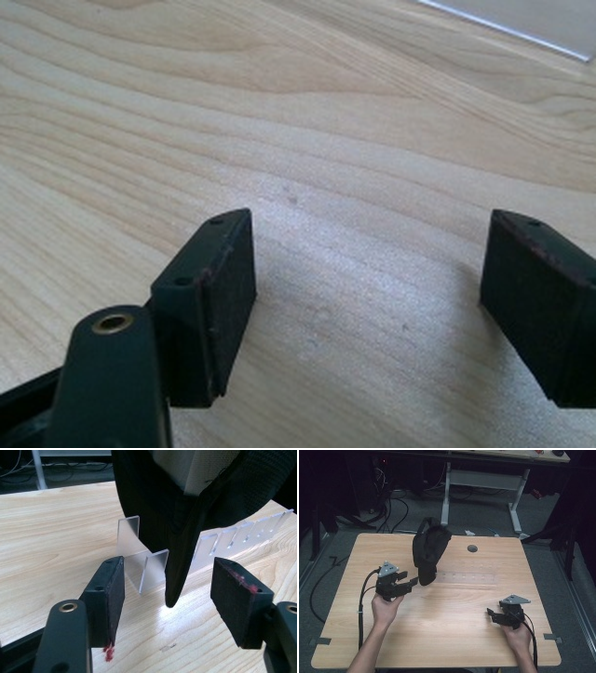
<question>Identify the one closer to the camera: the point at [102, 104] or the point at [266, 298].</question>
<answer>The point at [266, 298].</answer>
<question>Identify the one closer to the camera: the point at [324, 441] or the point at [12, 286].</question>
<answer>The point at [324, 441].</answer>
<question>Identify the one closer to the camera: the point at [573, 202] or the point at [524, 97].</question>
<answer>The point at [573, 202].</answer>
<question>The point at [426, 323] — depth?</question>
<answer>Around 10.7cm.</answer>
